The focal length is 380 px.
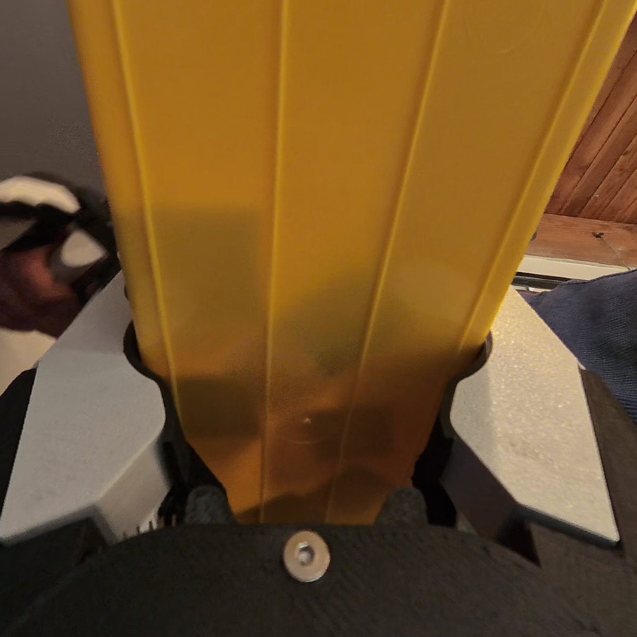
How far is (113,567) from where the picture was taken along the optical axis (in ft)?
0.16

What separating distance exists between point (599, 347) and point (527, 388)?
26.9cm

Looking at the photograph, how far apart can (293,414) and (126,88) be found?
7.8cm

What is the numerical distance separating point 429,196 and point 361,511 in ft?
0.34

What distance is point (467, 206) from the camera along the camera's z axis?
0.225 ft

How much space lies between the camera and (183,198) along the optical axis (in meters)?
0.06

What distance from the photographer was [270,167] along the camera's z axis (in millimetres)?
62

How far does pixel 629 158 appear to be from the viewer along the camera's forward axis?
2.15 meters

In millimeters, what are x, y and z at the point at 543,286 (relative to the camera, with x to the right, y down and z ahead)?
(1179, -176, 2010)

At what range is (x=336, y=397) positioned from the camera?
0.316 ft

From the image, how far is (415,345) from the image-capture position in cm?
8.8

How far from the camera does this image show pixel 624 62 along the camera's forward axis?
1.78 m

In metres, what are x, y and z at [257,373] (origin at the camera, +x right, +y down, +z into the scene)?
(-0.014, 0.013, 0.090)

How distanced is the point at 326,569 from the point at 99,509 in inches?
1.42

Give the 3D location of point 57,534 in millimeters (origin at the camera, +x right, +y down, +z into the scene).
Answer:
(-38, 31, 57)

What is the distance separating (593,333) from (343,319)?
0.994 ft

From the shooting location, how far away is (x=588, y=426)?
0.239 feet
